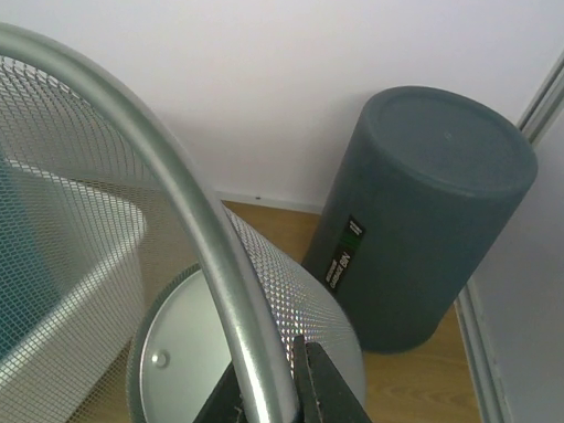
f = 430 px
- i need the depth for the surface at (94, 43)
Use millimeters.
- 581 millimeters
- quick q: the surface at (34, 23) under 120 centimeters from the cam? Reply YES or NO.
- YES
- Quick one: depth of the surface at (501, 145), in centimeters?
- 45.4 centimeters
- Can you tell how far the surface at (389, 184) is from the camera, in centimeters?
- 42.4 centimeters
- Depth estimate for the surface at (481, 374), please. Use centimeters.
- 59.2 centimeters
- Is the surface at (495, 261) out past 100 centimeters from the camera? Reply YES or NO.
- NO
